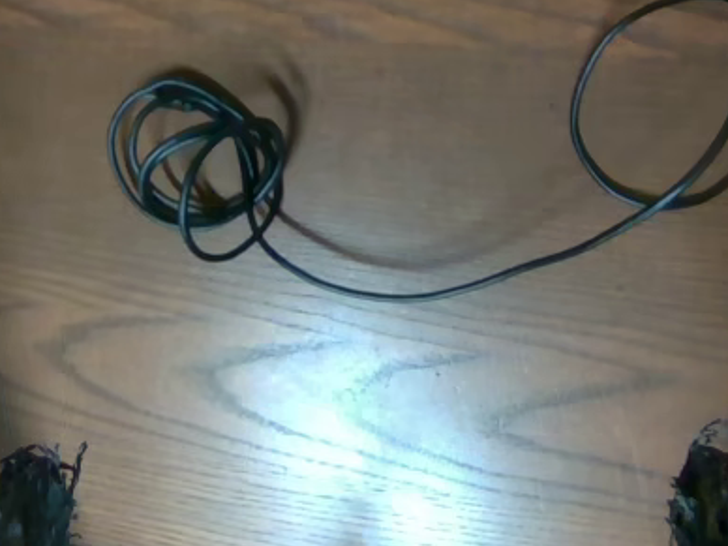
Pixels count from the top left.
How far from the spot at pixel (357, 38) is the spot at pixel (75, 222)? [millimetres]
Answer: 218 millimetres
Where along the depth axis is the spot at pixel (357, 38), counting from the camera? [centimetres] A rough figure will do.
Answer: 35 centimetres
